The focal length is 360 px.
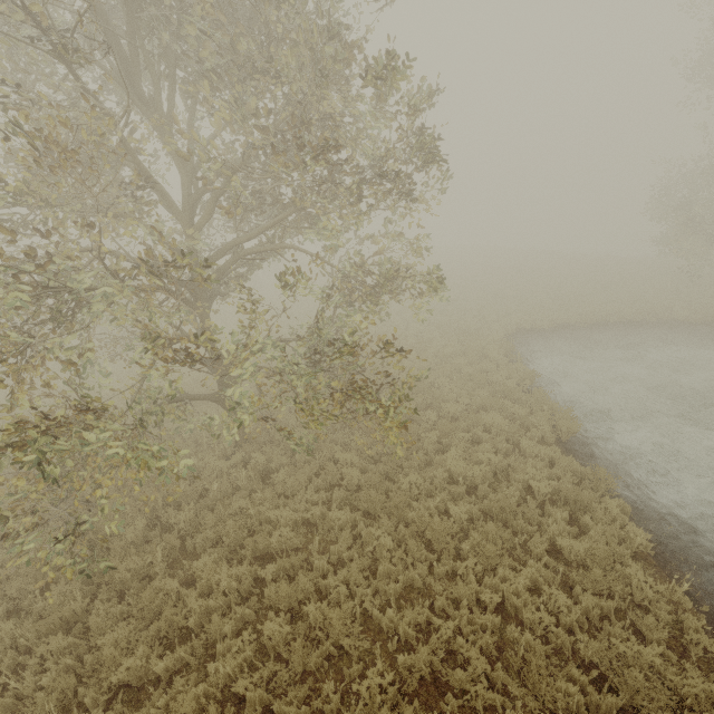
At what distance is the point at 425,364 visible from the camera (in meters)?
15.0

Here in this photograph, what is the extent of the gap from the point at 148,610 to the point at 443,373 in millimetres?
11156

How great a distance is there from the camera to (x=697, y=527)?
7.50 m

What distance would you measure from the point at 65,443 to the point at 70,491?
9.52 ft

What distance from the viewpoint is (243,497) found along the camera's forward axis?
8750 mm

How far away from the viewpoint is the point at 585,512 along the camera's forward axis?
25.8ft

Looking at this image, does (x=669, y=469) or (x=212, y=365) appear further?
(x=669, y=469)

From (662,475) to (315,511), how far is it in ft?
28.4

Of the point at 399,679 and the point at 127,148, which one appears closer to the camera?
the point at 399,679

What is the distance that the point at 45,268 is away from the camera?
516 centimetres

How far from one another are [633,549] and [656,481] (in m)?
2.90

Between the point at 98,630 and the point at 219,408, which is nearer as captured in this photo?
the point at 98,630

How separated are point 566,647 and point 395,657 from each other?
2645 millimetres

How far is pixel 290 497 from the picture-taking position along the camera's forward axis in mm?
8406

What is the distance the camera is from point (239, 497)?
8.85m

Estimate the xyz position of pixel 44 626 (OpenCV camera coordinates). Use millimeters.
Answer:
(-5300, 4564, 6047)

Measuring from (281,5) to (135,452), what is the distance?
7.53m

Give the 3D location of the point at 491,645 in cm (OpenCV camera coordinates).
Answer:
(204, 437, 541)

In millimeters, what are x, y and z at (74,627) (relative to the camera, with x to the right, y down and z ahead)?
(-5106, 4884, 6445)

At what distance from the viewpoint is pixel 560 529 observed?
720 cm

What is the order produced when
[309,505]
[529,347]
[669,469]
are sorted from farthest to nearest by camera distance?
[529,347]
[669,469]
[309,505]

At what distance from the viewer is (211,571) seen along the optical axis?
6703 millimetres

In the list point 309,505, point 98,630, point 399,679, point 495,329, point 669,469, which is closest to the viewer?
point 399,679
